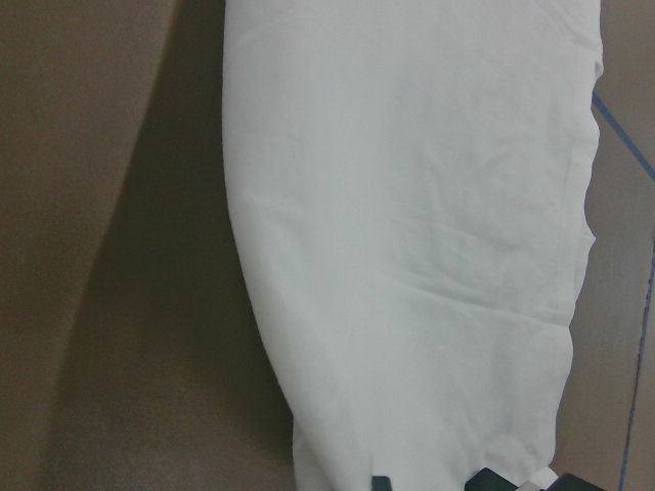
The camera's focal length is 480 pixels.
Need depth of the spot at (624, 126) from the camera.
1: 463 millimeters
2: 164 millimeters
3: 275 millimeters
4: 97 millimeters
1
In this picture, how far from the camera is the spot at (215, 130)?
1: 196 millimeters
2: 21 millimeters
3: 92 millimeters
4: 44 millimeters
1
Work out how far the spot at (599, 176) is from the camera's viewpoint.
1: 428 millimeters
2: 284 millimeters
1
Is the spot at (607, 430) more than 300 millimeters from where the picture was taken?
1: No
2: Yes
2
